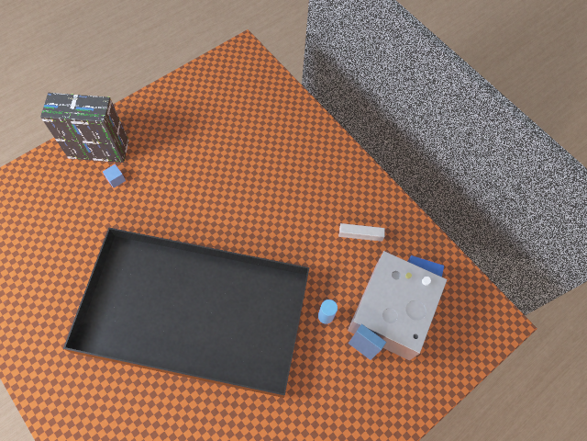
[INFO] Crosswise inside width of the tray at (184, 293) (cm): 22.9 centimetres
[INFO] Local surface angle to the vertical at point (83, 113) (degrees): 90°
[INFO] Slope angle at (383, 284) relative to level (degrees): 0°
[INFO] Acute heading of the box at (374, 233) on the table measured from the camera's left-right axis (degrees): 5°
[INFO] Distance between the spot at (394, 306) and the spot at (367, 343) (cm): 8.7 centimetres
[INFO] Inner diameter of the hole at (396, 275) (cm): 1.7 centimetres
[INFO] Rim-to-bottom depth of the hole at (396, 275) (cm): 0.9 centimetres
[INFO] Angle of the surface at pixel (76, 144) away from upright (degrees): 0°
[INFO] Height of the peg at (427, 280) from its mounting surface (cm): 0.9 centimetres
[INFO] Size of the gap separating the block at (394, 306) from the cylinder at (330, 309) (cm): 3.3 centimetres
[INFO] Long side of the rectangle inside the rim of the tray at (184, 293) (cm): 38.7 centimetres
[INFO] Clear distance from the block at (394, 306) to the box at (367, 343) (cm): 0.5 centimetres
